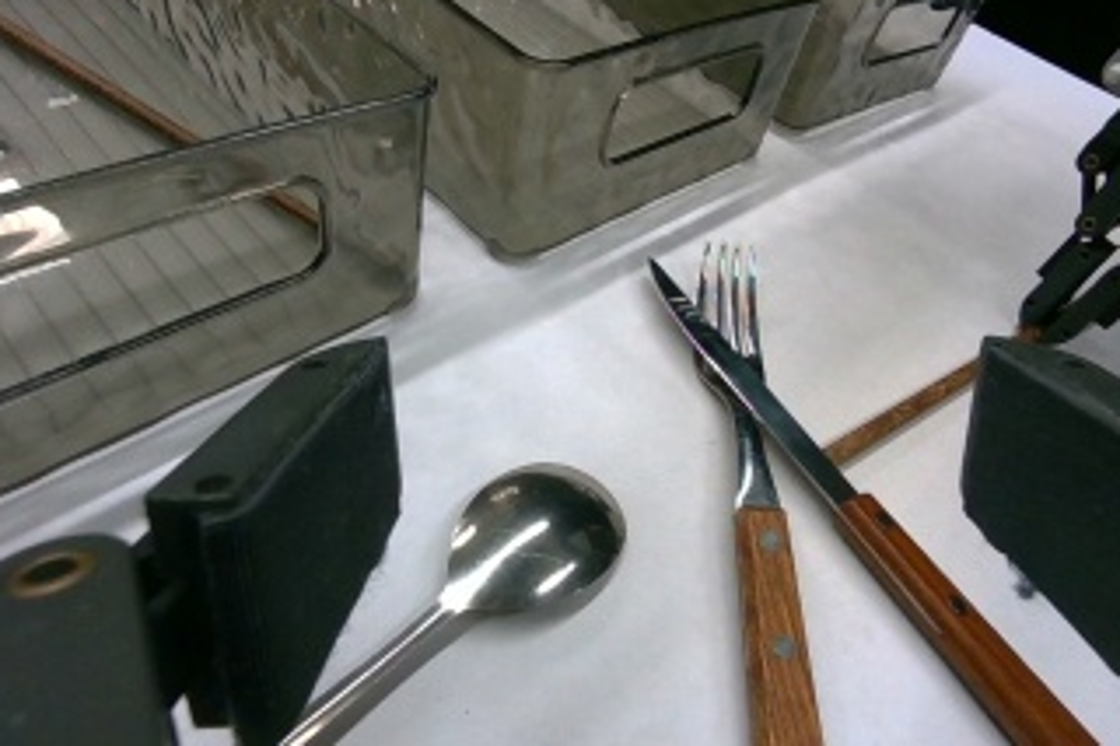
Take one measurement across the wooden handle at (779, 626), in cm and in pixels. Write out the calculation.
True span ≈ 1.5 cm
Opposite edges: (745, 630), (804, 624)
Span in pixels = √((804 - 745)² + (630 - 624)²) = 59 px
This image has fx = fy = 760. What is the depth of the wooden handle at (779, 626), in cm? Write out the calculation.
Distance from the camera = focal length × true span / span in pixels = 760 × 1.5 / 59 = 19.3 cm
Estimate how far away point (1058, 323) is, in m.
0.29
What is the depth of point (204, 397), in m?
0.20
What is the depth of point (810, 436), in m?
0.24
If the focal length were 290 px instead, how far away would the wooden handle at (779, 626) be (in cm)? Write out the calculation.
Distance from the camera = focal length × true span / span in pixels = 290 × 1.5 / 59 = 7.4 cm
